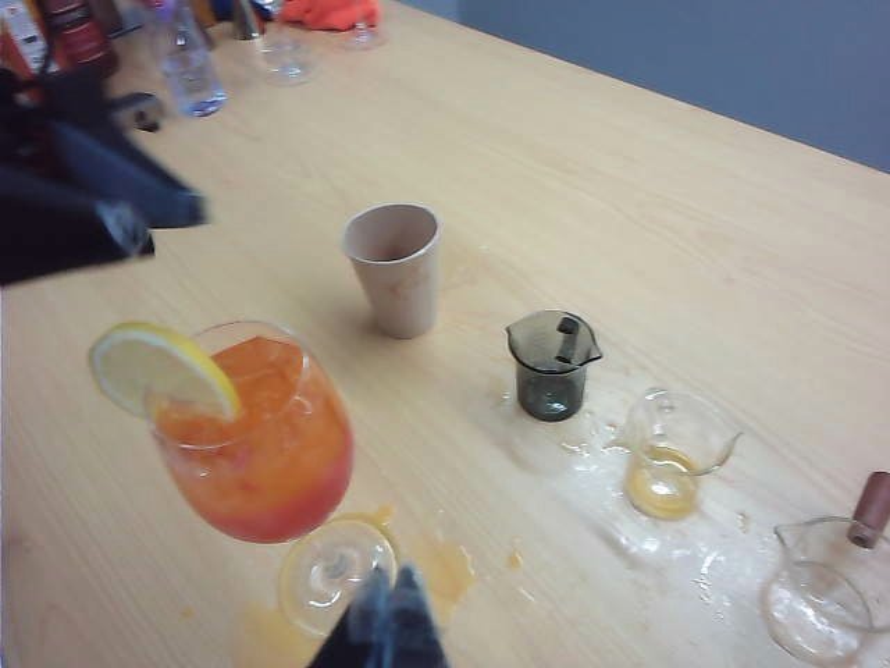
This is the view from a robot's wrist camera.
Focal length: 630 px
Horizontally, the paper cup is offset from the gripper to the left.
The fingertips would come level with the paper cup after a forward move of 41.3 centimetres.
